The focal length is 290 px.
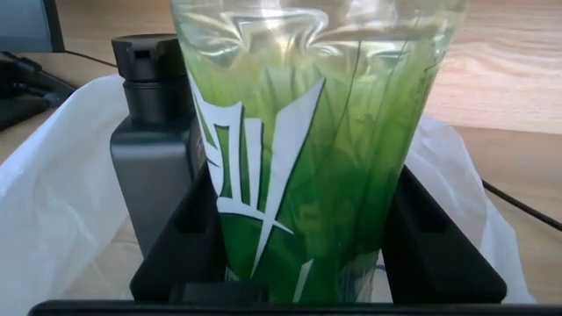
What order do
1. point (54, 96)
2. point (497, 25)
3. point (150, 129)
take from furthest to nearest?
point (54, 96), point (497, 25), point (150, 129)

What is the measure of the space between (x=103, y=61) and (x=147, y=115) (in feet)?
1.305

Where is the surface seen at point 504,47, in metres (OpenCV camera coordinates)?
(0.242, -0.120, 0.304)

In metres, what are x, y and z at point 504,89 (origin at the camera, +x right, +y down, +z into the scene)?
(0.255, -0.078, 0.321)

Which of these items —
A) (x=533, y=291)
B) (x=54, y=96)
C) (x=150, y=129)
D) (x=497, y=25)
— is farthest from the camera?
(x=54, y=96)

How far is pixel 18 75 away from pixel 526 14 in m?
0.659

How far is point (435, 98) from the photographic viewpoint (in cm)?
34.6

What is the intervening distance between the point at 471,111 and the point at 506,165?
0.097 meters

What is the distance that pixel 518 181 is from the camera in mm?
247

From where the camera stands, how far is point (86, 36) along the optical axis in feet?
1.366

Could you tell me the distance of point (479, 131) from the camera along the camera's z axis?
33.2 cm

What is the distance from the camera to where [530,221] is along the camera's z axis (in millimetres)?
204

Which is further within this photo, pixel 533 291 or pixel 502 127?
pixel 502 127

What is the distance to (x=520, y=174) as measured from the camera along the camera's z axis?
0.841 feet

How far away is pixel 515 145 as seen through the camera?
0.986 feet

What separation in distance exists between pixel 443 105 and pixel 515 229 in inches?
7.51

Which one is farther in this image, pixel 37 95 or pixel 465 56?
pixel 37 95

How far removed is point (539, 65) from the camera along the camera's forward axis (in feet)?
0.996

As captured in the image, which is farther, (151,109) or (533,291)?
(533,291)

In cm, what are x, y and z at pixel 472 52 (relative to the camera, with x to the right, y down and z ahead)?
(21.4, -11.8, 31.3)

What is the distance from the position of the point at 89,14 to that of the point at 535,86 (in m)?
0.567

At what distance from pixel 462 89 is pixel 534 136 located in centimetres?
9.2

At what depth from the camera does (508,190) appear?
0.772 ft
